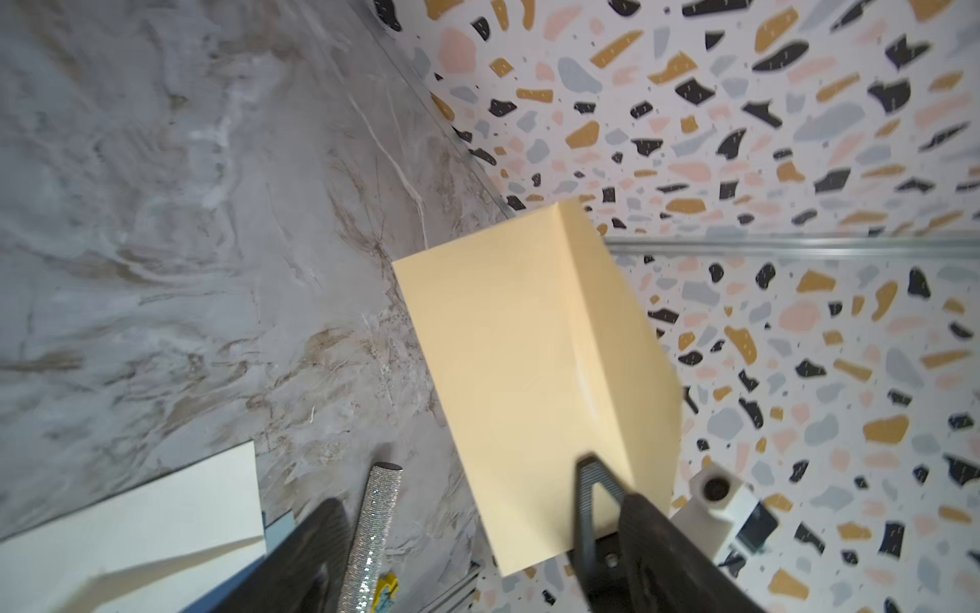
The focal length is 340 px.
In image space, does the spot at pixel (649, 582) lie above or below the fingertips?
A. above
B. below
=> B. below
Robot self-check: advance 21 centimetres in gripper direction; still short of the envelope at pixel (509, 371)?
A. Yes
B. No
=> B. No
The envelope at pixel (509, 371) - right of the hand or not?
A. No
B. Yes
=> B. Yes
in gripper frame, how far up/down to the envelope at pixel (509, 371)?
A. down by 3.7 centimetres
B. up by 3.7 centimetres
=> A. down by 3.7 centimetres
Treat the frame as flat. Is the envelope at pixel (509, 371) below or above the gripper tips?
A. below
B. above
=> B. above
